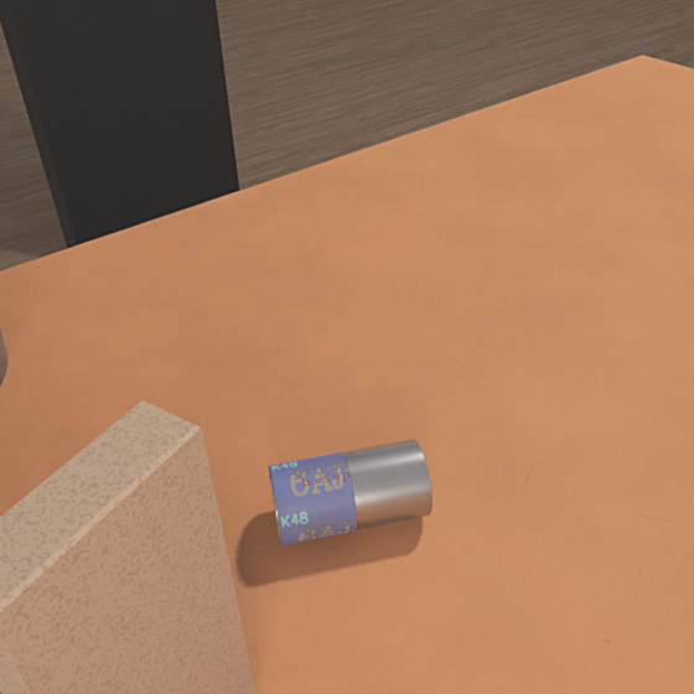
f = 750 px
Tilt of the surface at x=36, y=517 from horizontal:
0°
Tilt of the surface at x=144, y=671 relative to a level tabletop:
90°
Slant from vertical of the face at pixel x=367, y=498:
33°
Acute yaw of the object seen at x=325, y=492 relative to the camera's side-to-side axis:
13°
